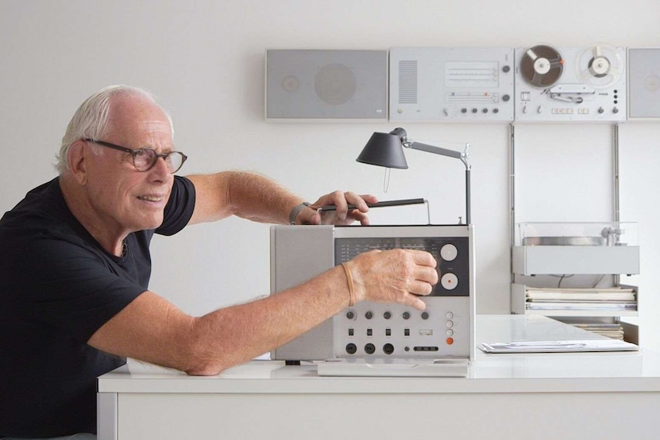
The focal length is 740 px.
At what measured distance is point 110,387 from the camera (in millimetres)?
1308

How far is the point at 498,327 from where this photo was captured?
227cm

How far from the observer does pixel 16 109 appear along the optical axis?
159 inches

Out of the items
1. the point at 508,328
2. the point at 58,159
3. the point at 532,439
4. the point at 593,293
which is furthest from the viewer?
the point at 593,293

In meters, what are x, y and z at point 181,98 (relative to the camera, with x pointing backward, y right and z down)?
(-4.00, -0.80, -0.66)

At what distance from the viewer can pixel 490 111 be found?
3.80m

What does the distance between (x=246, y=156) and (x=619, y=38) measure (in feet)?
6.83

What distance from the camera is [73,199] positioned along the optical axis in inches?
62.6

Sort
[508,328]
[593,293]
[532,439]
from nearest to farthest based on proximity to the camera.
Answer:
[532,439], [508,328], [593,293]

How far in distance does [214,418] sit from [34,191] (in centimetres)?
72

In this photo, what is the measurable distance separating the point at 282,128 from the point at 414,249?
2562 mm

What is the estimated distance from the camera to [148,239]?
191cm

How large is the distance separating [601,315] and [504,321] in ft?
4.34

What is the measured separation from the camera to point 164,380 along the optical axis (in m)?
1.31

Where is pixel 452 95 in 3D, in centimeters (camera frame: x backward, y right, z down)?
(-380, 62, -64)

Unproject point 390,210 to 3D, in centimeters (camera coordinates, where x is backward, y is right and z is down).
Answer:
(-395, 32, -5)

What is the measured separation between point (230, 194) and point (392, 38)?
1.92 meters

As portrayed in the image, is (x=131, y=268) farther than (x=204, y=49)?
No

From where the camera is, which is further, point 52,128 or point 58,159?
point 52,128

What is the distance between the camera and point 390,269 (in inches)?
56.3

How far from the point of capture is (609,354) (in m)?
1.64

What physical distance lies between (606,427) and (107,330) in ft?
2.98
